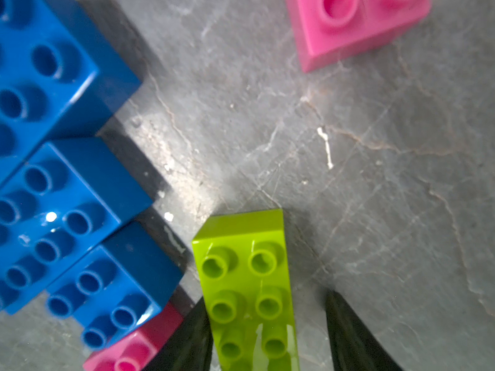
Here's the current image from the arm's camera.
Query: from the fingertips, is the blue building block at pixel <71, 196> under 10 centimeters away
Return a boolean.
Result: true
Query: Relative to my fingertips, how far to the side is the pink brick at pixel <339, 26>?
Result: 1.6 centimeters right, approximately.
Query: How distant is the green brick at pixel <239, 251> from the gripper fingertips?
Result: The gap is 4.0 centimeters.
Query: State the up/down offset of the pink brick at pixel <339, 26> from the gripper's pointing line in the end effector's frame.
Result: Just 9.7 centimeters up.
